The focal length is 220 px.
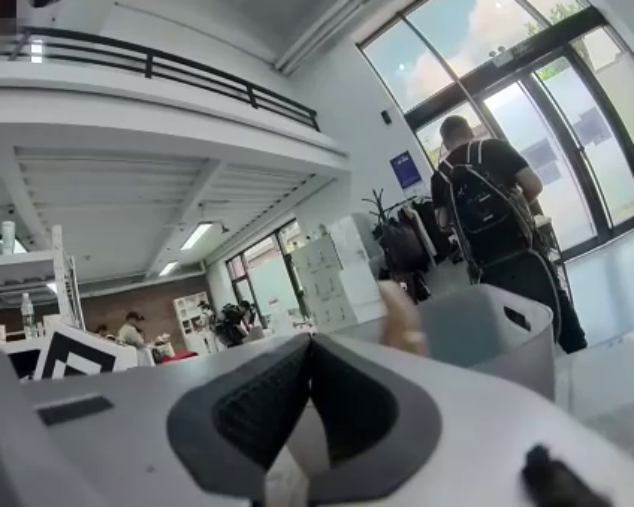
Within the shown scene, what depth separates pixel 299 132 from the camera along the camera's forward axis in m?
2.455

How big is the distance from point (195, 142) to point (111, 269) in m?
4.807

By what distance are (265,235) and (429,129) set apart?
3.887 metres

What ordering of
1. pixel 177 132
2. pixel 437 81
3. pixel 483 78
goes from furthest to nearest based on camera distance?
pixel 437 81
pixel 483 78
pixel 177 132

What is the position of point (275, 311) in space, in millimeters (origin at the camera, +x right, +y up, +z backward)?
(-828, -1197, -4539)

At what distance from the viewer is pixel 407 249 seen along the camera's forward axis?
224.8cm

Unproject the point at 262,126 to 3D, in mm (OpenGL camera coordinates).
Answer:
(-560, 1287, -2030)

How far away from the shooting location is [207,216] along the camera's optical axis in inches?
140.97

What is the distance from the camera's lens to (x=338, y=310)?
11.005ft

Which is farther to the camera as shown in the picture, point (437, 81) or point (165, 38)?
point (437, 81)

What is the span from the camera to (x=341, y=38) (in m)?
2.862

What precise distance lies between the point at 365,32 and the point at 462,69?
182.7 cm

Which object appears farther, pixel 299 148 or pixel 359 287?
pixel 359 287

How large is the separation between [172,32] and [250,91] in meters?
1.498

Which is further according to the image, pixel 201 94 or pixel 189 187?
pixel 189 187

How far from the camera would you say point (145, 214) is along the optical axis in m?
2.703

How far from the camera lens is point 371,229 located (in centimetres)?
322.8

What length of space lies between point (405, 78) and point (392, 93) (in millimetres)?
319

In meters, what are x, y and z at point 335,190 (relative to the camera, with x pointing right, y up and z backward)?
(0.308, 1.014, -3.540)

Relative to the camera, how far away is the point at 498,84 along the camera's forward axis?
197.2cm

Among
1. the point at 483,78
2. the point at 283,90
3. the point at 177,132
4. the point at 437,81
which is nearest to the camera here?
the point at 177,132

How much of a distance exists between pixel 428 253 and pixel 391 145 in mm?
1592

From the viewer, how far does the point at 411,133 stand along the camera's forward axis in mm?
2655
